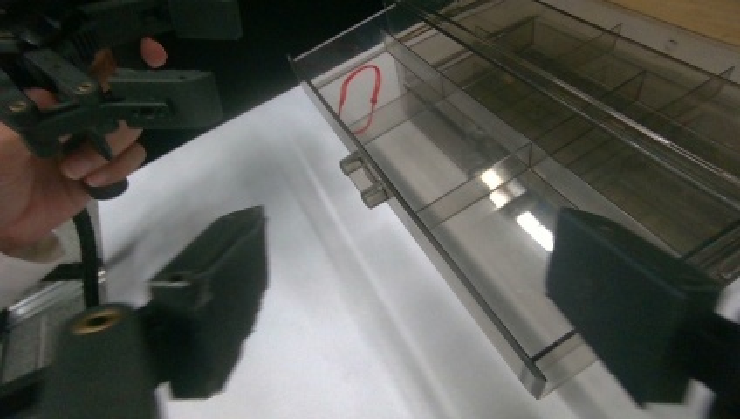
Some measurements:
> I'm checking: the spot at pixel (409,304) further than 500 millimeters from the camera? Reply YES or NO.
NO.
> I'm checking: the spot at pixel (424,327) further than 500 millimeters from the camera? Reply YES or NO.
NO.
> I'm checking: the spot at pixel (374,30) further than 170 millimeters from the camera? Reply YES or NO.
YES.
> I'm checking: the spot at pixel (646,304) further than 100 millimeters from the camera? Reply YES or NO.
NO.
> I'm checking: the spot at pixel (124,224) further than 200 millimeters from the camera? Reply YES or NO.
YES.
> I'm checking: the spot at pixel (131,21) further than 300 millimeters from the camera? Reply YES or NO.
NO.
